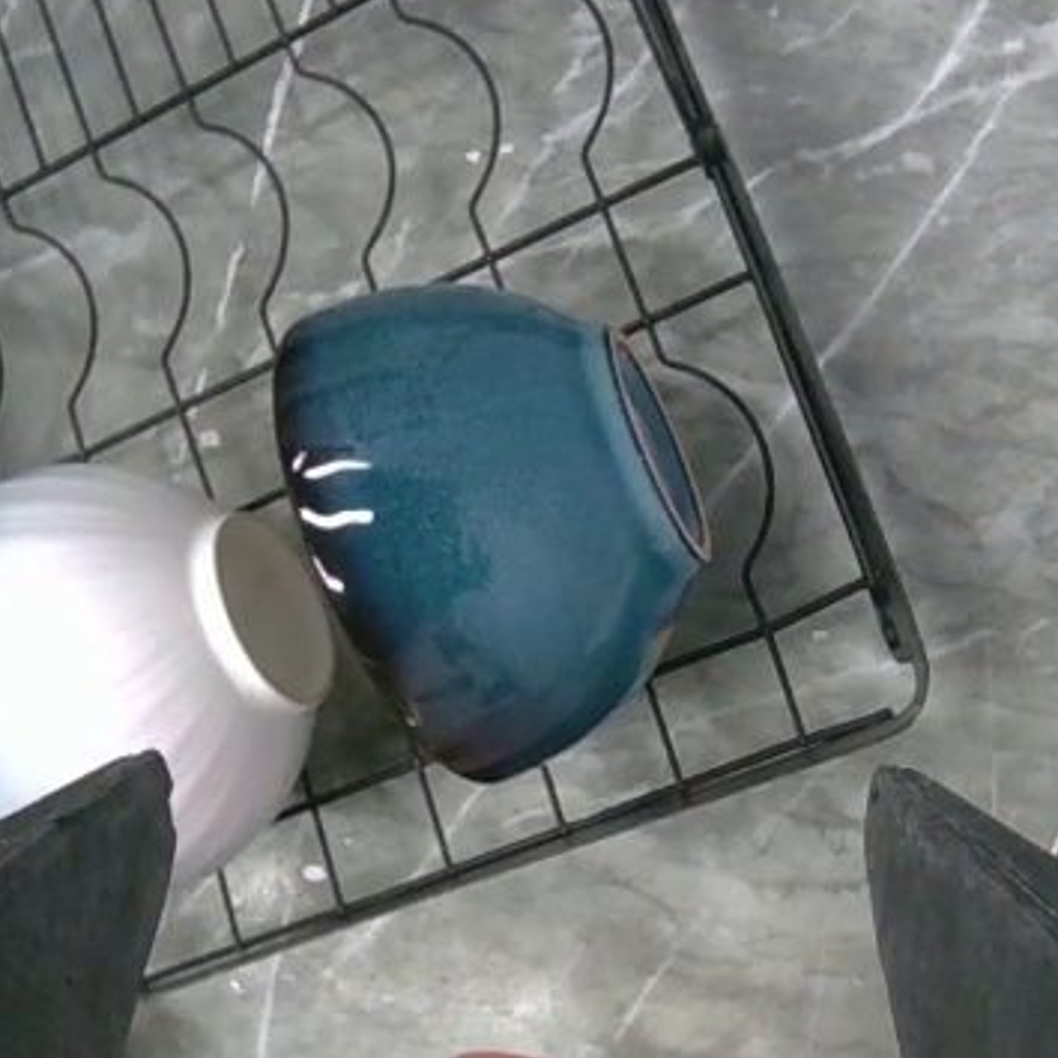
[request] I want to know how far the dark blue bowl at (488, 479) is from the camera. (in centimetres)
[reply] It's about 27.3 cm away.
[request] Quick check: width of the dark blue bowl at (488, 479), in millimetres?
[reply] Looks like 87 mm.
